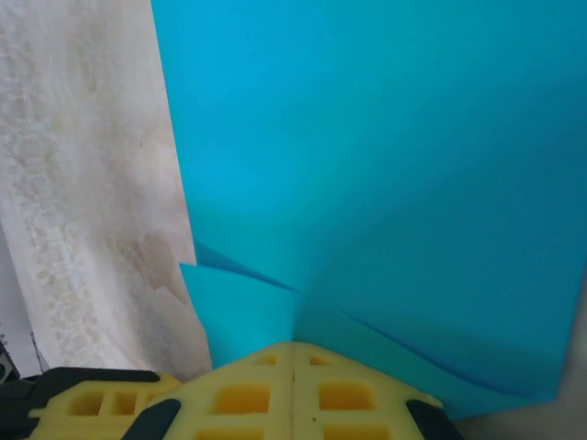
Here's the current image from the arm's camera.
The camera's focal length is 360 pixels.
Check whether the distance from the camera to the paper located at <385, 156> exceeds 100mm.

No

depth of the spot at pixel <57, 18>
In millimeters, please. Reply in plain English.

From where the picture was taken, the spot at pixel <57, 18> is about 154mm away.

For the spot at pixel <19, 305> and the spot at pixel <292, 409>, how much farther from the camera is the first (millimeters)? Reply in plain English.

The depth gap between the spot at pixel <292, 409> and the farther spot at pixel <19, 305> is 496mm.

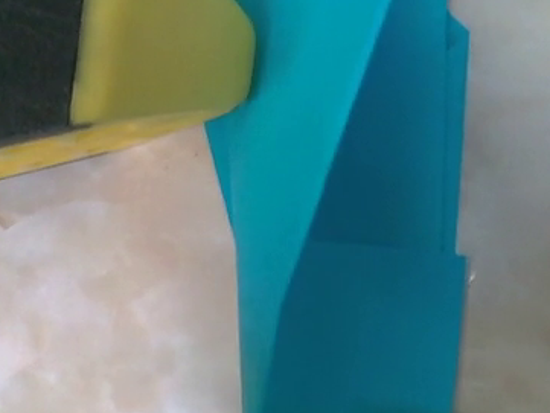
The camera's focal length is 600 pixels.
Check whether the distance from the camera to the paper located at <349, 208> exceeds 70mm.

Yes

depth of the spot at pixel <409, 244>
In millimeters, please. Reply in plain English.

From where the picture was taken, the spot at pixel <409, 244> is about 107mm away.

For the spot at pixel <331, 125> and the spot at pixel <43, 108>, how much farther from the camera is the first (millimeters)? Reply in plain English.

The depth gap between the spot at pixel <43, 108> and the farther spot at pixel <331, 125> is 44mm.

